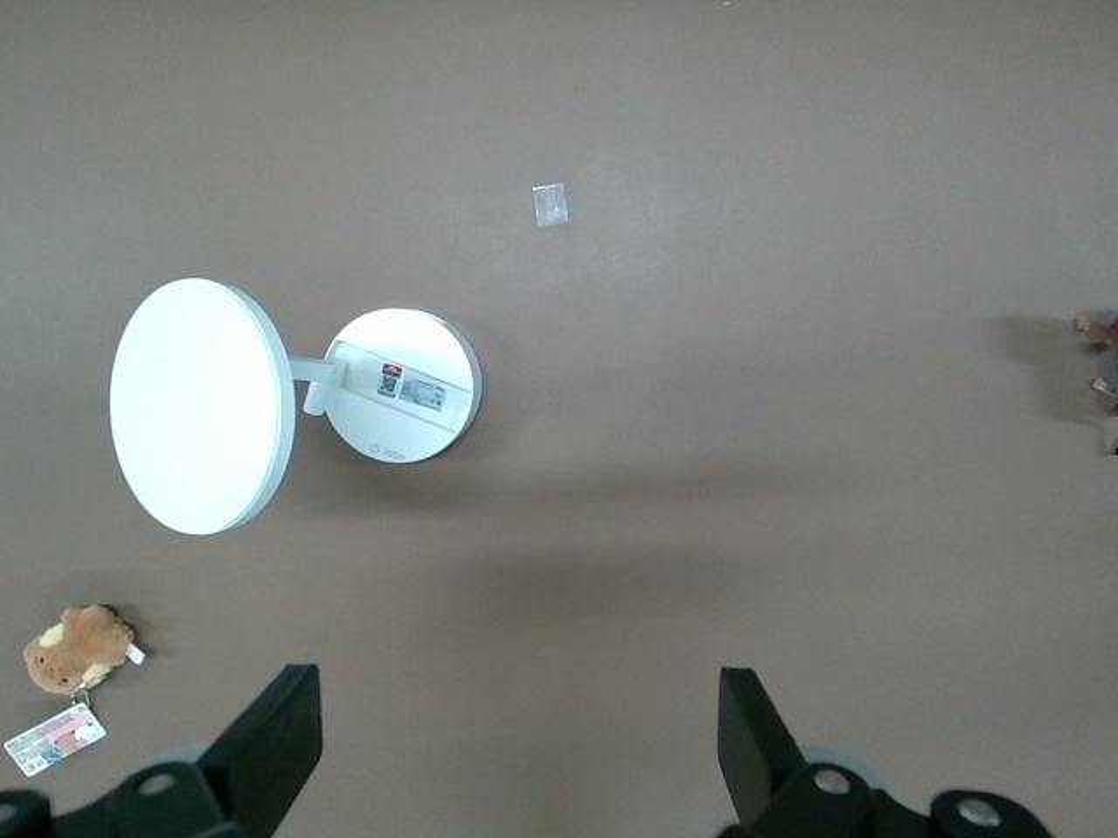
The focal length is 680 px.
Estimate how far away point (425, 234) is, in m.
0.52
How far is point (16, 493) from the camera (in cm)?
56.7
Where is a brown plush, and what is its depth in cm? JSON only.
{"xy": [75, 653], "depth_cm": 54.5}
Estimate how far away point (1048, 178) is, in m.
0.50
